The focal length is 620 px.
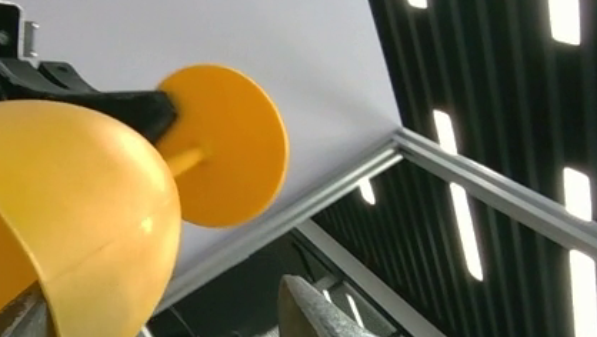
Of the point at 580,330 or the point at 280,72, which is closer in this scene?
the point at 280,72

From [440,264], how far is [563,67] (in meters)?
1.980

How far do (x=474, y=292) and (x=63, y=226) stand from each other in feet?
12.865

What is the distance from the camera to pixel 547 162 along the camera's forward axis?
2650mm

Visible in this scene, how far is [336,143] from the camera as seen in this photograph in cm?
97.4

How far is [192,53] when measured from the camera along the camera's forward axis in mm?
801

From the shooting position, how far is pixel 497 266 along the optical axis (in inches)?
136.18

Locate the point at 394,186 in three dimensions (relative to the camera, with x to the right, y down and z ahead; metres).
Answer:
(0.581, 0.117, 4.041)

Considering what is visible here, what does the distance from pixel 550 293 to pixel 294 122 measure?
2626 mm

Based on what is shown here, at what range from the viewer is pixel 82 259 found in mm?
128

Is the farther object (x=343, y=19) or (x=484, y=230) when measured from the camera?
(x=484, y=230)

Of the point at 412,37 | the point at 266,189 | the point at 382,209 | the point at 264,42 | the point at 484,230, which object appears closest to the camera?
the point at 266,189

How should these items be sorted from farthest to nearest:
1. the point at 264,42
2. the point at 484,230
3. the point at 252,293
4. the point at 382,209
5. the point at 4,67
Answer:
the point at 382,209
the point at 484,230
the point at 252,293
the point at 264,42
the point at 4,67

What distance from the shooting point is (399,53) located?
10.411 feet

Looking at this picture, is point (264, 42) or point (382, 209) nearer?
point (264, 42)

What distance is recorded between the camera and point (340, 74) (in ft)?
3.051

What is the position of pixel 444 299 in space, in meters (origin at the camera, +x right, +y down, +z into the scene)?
(0.939, 0.864, 4.242)

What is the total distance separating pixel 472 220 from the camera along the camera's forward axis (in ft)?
11.251

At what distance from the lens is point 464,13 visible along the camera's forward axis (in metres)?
2.601

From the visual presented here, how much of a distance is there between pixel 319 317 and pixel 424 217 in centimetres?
386.8

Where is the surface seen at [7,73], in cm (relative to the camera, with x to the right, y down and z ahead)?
(-15.2, -5.1, 30.7)

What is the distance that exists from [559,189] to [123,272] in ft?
9.026

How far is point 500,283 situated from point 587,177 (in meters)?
1.196
